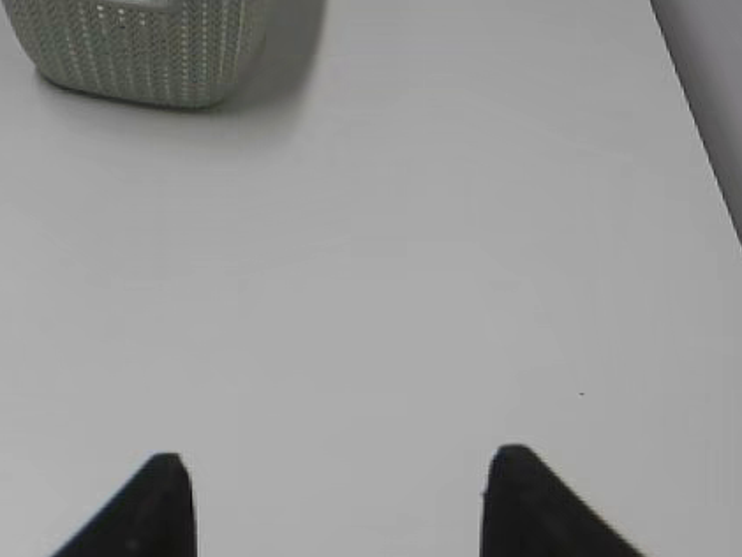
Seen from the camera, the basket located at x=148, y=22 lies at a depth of 17.5 inches.
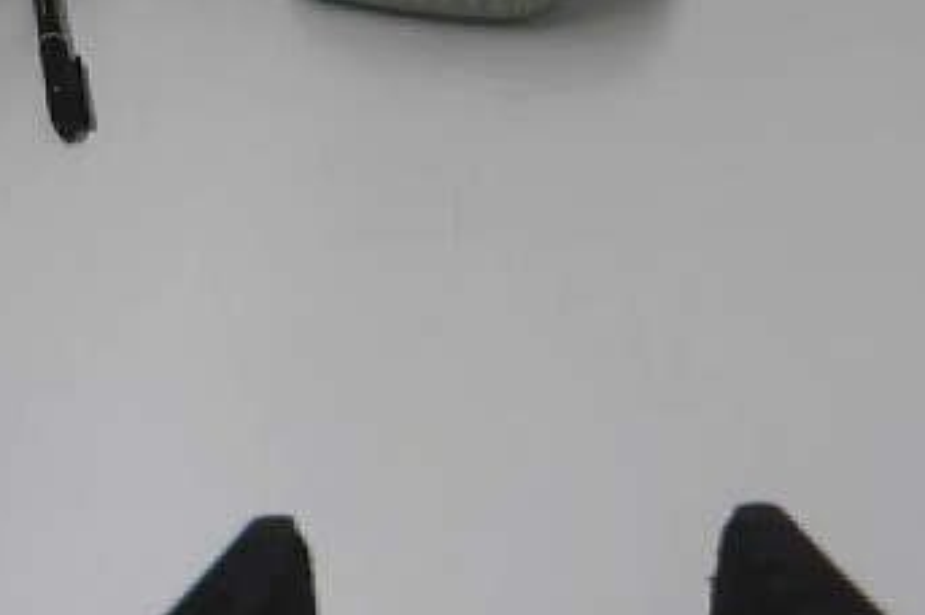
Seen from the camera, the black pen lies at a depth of 19.2 inches.
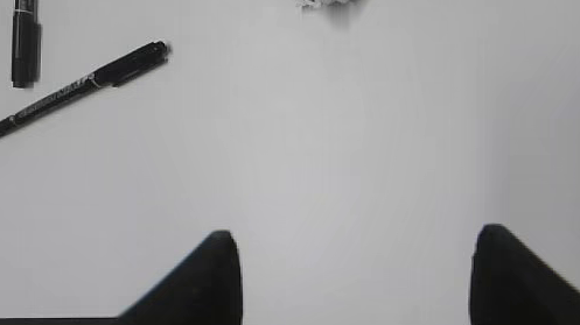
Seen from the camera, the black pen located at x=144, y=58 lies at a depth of 13.9 inches.
